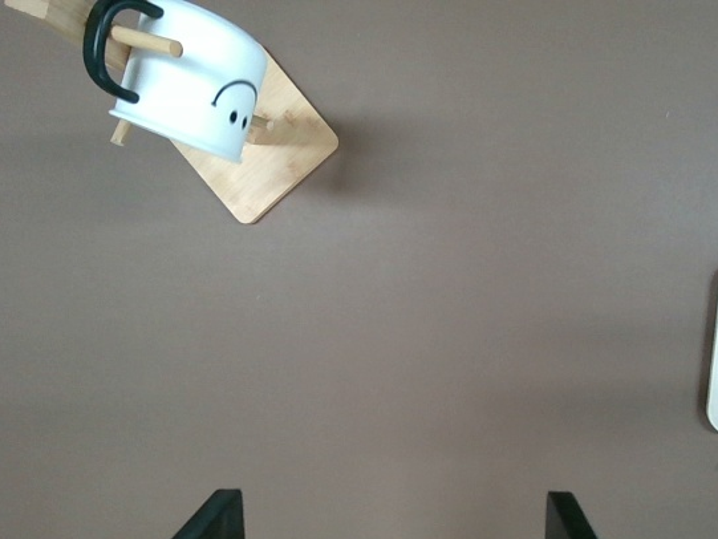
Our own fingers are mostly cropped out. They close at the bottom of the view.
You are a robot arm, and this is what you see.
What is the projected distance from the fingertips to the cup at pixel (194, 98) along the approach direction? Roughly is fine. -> Still 20 cm.
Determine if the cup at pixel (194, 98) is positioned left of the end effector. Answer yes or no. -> Yes.
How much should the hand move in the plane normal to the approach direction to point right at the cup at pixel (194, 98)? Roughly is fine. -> Move the gripper 15 cm to the left and 20 cm up.
